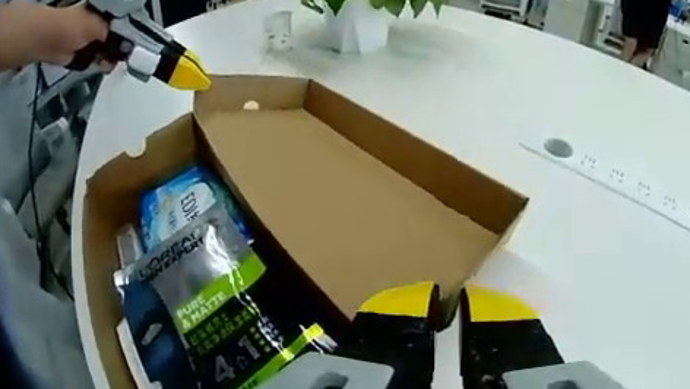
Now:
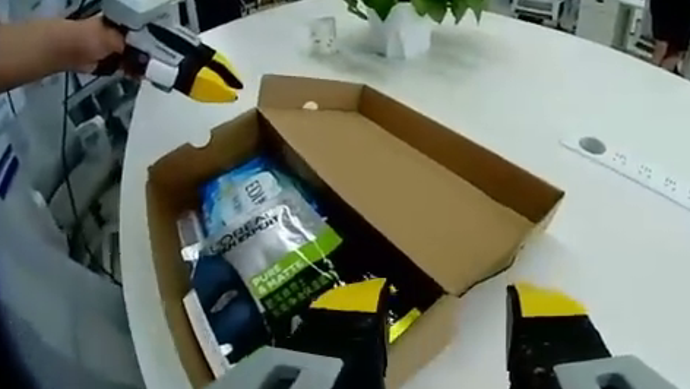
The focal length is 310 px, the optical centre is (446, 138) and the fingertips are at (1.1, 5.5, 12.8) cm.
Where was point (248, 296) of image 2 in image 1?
[174, 329]
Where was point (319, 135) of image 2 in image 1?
[257, 140]
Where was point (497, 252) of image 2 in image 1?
[454, 271]
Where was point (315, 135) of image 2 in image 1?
[250, 141]
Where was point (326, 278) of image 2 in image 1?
[249, 312]
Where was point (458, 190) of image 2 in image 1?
[410, 199]
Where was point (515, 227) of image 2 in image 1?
[474, 240]
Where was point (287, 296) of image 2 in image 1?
[210, 331]
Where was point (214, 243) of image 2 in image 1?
[143, 266]
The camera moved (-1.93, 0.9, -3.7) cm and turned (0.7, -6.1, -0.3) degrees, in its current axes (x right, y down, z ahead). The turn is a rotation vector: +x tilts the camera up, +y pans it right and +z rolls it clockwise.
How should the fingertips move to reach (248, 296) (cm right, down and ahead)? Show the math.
In image 1: (174, 329)
Lens distortion: too large to triangulate
Depth: about 14.9 cm
Right of the camera: about -12.6 cm
Down from the camera: about 10.0 cm
From the fingertips = (right, down, depth) - fingertips = (-12.6, 10.0, 14.9) - (1.1, 5.5, 12.8) = (-13.7, 4.5, 2.1) cm
Between the fingers? no
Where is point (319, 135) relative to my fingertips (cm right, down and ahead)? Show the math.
In image 1: (257, 140)
Lens distortion: too large to triangulate
Depth: about 29.1 cm
Right of the camera: about -12.7 cm
Down from the camera: about -0.4 cm
From the fingertips = (right, down, depth) - fingertips = (-12.7, -0.4, 29.1) - (1.1, 5.5, 12.8) = (-13.8, -5.9, 16.3) cm
Between the fingers? no
